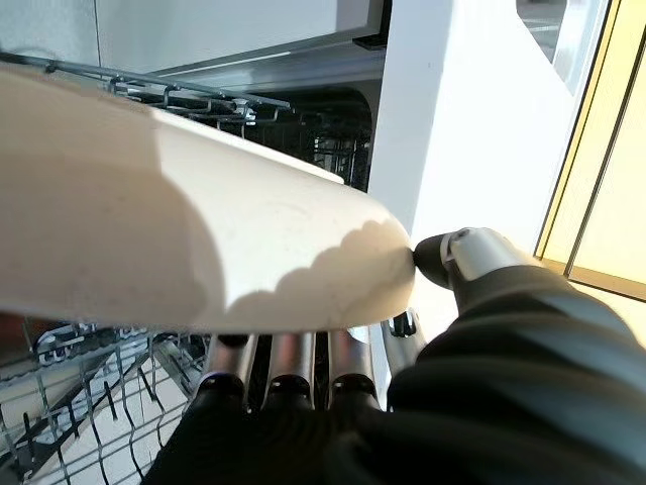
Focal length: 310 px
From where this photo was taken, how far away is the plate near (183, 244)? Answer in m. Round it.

0.07

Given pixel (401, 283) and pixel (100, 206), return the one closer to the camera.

pixel (100, 206)

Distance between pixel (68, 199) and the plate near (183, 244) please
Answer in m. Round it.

0.02

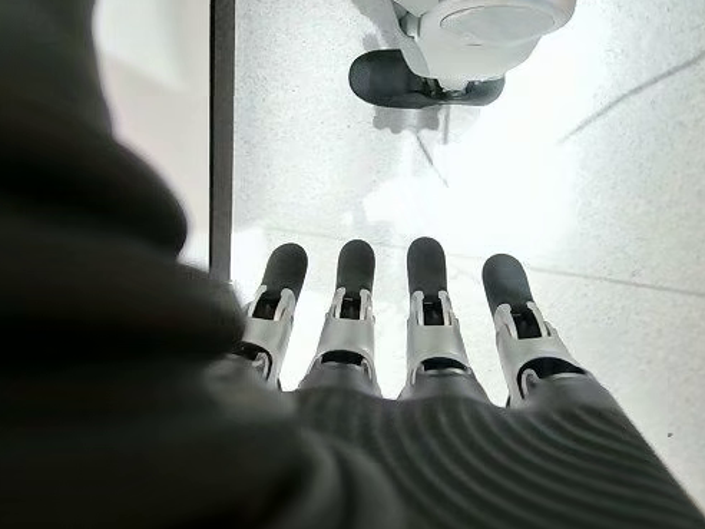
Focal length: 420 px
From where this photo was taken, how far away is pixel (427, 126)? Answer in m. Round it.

0.50

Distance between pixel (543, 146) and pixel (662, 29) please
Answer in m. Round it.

0.16

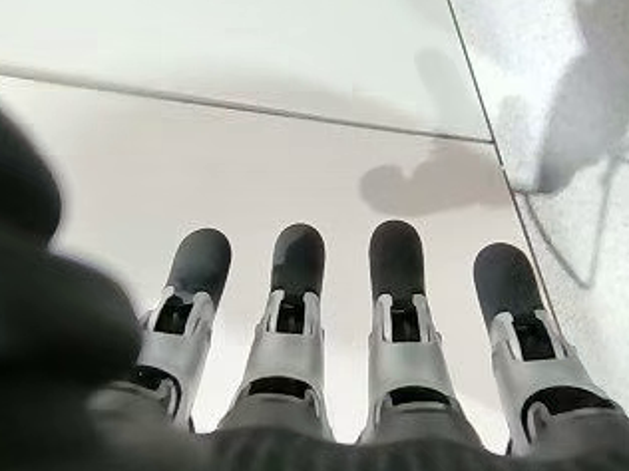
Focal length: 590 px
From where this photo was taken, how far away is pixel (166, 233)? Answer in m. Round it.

0.20

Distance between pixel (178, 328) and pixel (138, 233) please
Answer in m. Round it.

0.09

